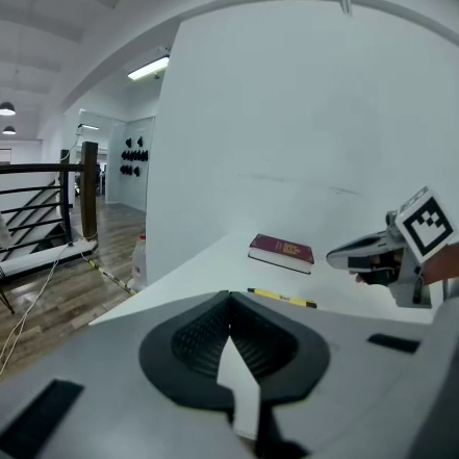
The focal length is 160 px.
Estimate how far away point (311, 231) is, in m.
0.60
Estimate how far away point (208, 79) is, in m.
0.66
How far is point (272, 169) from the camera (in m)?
0.62
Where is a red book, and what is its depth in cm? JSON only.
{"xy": [292, 256], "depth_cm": 49.4}
